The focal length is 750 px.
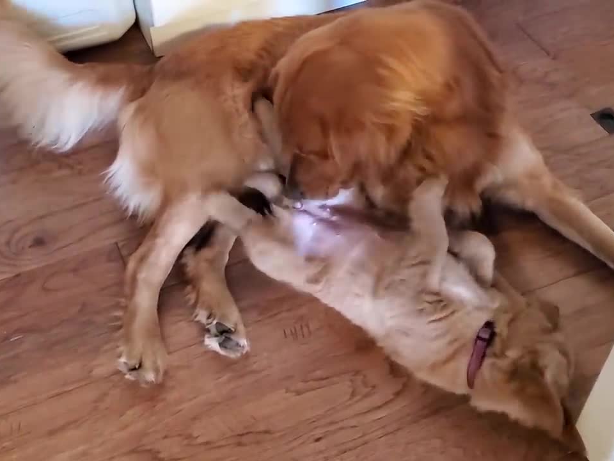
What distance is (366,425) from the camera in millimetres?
1386

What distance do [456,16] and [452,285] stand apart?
51 cm

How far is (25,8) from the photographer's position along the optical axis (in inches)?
73.9

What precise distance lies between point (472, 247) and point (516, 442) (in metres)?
0.37

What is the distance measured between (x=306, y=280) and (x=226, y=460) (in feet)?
1.18

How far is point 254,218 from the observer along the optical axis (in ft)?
4.97

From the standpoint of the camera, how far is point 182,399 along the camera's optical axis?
1.42m

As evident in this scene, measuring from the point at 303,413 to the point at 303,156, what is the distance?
477 millimetres

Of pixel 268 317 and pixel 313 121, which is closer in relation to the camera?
pixel 313 121

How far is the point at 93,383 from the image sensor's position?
1432 millimetres

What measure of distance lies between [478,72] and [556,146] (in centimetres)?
52

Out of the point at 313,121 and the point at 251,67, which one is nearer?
the point at 313,121

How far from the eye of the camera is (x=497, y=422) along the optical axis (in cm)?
139

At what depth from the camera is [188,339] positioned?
4.93 feet

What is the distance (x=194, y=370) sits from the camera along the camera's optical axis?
57.3 inches

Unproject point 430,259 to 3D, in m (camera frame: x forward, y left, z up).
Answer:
(1.39, -0.23, -0.05)

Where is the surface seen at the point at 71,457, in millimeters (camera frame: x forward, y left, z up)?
(1340, 423, -407)

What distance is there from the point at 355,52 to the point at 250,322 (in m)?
0.59

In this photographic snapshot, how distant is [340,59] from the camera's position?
1.28 metres

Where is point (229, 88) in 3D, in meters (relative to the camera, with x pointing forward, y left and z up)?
(1.54, 0.16, 0.29)
